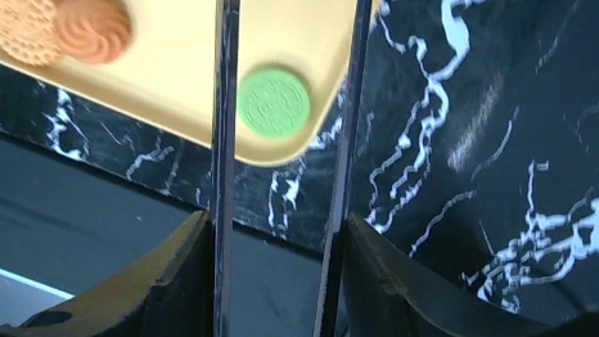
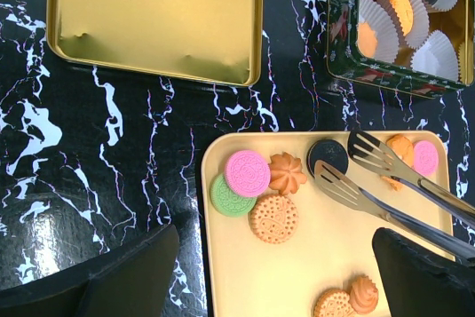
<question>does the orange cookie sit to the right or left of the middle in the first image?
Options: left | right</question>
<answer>left</answer>
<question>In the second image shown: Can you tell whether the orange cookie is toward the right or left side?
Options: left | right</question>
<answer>right</answer>
